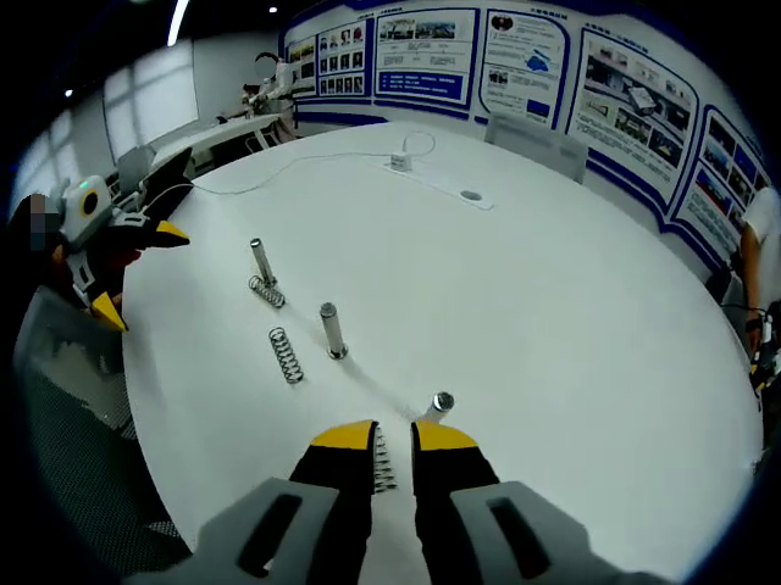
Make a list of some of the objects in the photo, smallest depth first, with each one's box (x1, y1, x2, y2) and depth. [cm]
- silver metal pin: [420, 391, 455, 423], 13.0 cm
- metal spring: [373, 427, 398, 494], 14.5 cm
- metal spring: [268, 327, 304, 384], 19.4 cm
- silver metal pin: [320, 302, 348, 360], 20.0 cm
- silver metal pin: [250, 238, 277, 288], 21.7 cm
- metal spring: [248, 275, 286, 308], 24.0 cm
- white plug adapter: [390, 152, 411, 172], 47.2 cm
- gray mesh chair: [484, 115, 588, 183], 73.2 cm
- white desk: [153, 115, 279, 169], 123.9 cm

